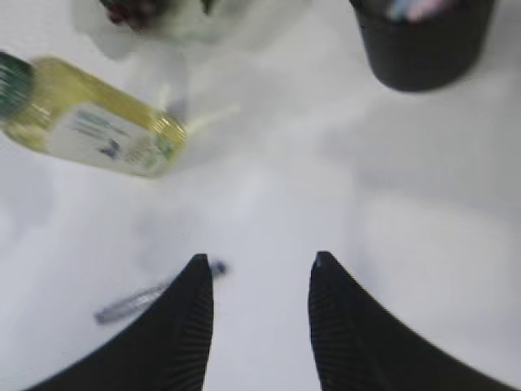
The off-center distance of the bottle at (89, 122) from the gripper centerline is 11.1 cm left.
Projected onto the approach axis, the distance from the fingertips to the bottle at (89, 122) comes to 16.7 cm.
